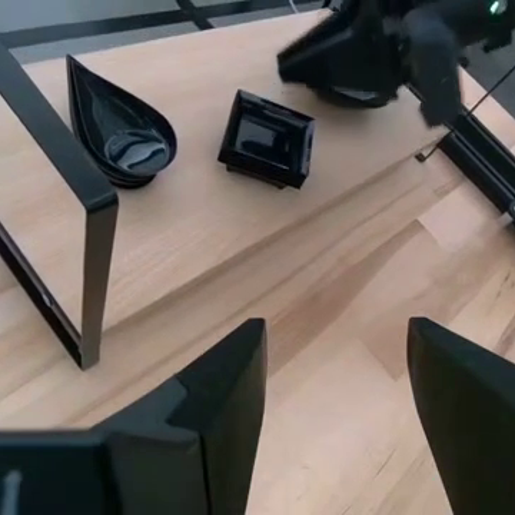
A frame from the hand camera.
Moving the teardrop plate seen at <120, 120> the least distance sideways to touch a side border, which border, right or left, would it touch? left
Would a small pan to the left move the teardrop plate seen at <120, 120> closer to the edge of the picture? no
